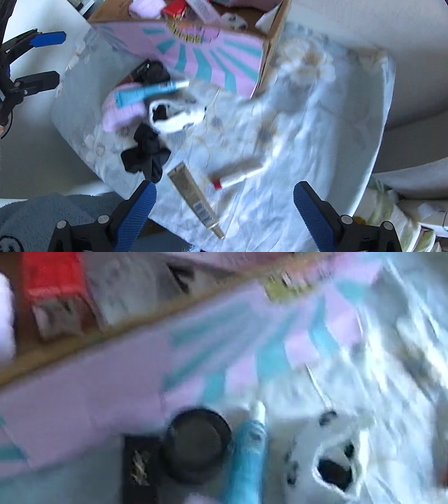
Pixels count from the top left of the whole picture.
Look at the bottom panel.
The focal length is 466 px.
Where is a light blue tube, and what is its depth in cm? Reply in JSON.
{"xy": [240, 497], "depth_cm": 23.0}
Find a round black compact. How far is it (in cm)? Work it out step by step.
Pixel: (197, 445)
Endpoints: (176, 479), (215, 411)
Size in pixels = sqrt((215 - 176)**2 + (479 - 411)**2) = 78 px
Actual size ~ 4.3 cm
Distance = focal length * actual size / size in pixels = 466 * 4.3 / 78 = 25.7 cm
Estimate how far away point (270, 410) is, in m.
0.285
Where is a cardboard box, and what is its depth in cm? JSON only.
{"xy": [50, 410], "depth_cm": 19.6}
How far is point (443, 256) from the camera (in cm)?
34.0
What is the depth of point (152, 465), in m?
0.246
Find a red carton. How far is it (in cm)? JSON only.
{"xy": [50, 260], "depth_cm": 24.2}
